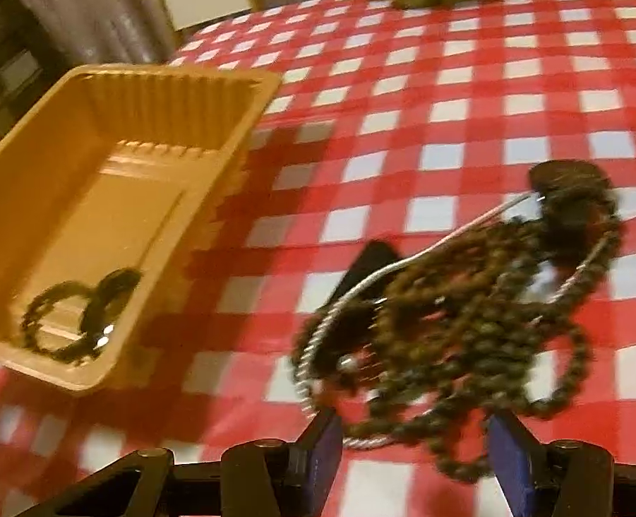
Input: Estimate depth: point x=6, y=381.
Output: 35.0 cm
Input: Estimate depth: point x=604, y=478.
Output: 7.0 cm
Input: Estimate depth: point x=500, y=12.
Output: 47.5 cm
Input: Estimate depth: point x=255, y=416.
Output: 25.3 cm
